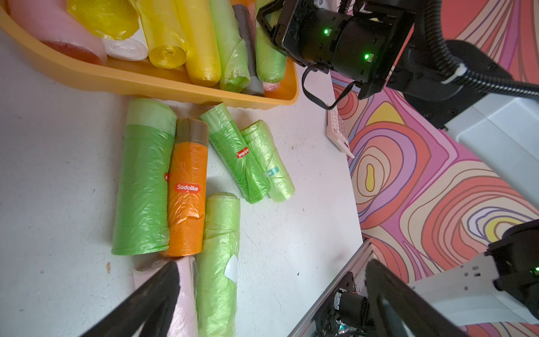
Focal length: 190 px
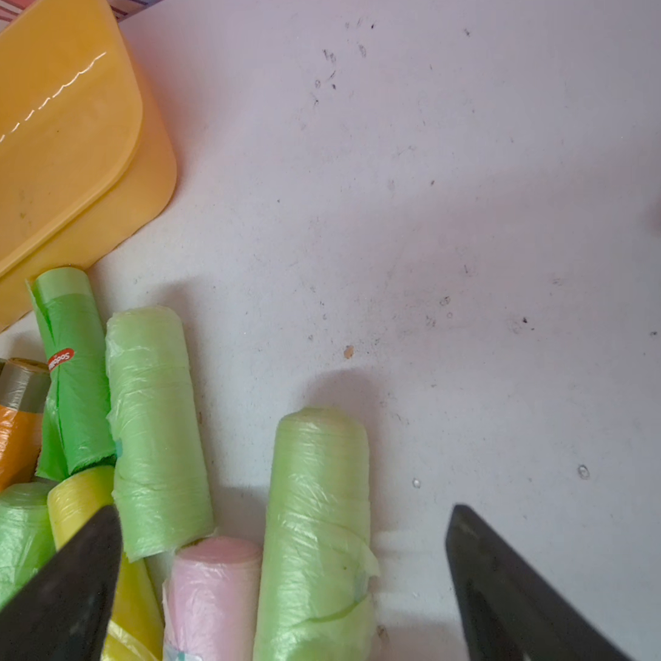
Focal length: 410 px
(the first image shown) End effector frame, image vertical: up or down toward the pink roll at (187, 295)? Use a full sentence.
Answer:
The gripper, to aim squarely at the pink roll at (187, 295), must move in the image down.
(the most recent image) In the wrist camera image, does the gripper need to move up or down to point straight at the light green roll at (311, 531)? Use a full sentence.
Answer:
In image space, the end effector points at the light green roll at (311, 531) after moving down.
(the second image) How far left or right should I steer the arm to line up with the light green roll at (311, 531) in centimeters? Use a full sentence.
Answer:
Measured sideways from the fingers, the position of the light green roll at (311, 531) is 1.3 centimetres to the right.
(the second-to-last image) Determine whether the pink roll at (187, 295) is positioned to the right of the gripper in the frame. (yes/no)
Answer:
No
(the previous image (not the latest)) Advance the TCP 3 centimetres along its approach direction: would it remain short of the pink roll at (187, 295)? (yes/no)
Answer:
Yes
